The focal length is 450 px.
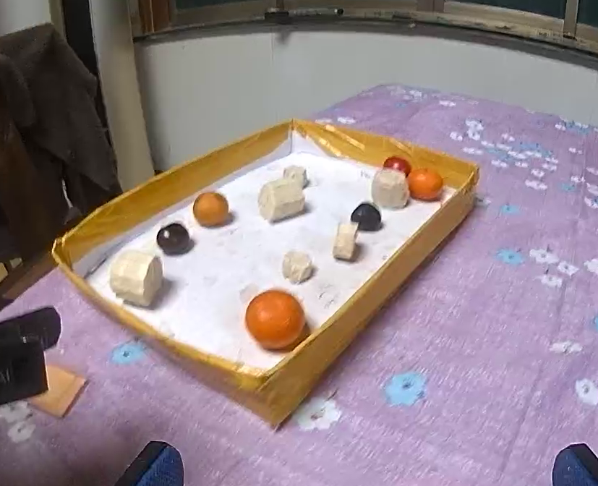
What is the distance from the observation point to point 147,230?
38.8 cm

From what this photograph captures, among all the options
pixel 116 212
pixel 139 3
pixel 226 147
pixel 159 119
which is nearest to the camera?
pixel 116 212

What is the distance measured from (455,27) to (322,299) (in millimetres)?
1308

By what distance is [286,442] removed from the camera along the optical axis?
0.208 meters

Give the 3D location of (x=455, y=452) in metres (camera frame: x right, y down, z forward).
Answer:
(0.076, 0.103, 0.192)

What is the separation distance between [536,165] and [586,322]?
1.002ft

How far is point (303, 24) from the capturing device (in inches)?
60.06

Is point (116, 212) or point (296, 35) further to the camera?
point (296, 35)

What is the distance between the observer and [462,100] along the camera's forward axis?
71.1 cm

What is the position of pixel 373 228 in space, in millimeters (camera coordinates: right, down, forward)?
(62, -13, 370)

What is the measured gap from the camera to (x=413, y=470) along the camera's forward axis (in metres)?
0.186

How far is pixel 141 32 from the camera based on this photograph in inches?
74.63

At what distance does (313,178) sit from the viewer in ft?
1.515

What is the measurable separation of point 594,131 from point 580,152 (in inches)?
5.82

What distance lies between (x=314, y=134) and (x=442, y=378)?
33.9cm

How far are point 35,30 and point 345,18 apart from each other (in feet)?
3.336

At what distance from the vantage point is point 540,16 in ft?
3.885

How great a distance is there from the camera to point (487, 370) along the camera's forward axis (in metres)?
0.235

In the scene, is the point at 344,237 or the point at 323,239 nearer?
the point at 344,237

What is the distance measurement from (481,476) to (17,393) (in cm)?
20.2

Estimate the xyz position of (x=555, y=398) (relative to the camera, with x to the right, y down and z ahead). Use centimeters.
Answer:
(14.5, 8.6, 21.1)

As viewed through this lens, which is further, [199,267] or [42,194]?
[42,194]

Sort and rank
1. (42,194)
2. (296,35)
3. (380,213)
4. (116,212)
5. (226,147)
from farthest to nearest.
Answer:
(296,35) → (42,194) → (226,147) → (380,213) → (116,212)
